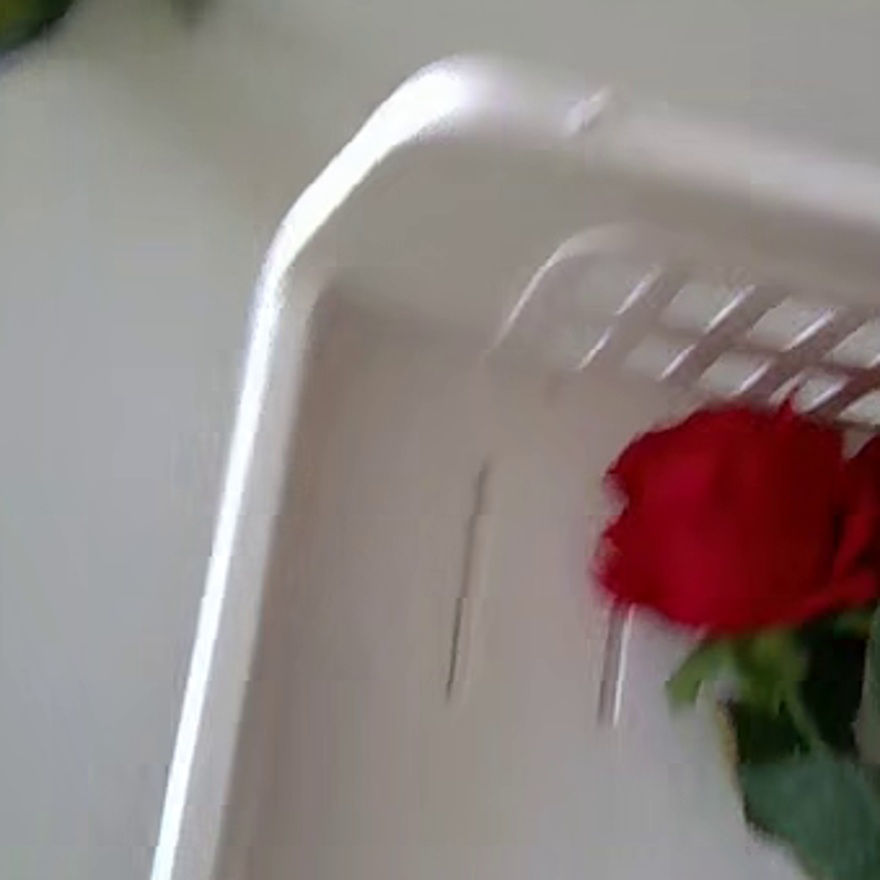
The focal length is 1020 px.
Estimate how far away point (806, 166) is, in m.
0.231
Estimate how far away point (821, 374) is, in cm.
30.6
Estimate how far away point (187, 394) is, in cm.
30.8
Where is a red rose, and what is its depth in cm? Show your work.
Pixel: (718, 518)
Endpoints: (614, 520), (873, 520)
Span in pixels = 873 - 614 = 259 px
Actual span: about 7.2 cm
Depth = focal length * actual span / span in pixels = 1020 * 7.2 / 259 = 28.4 cm
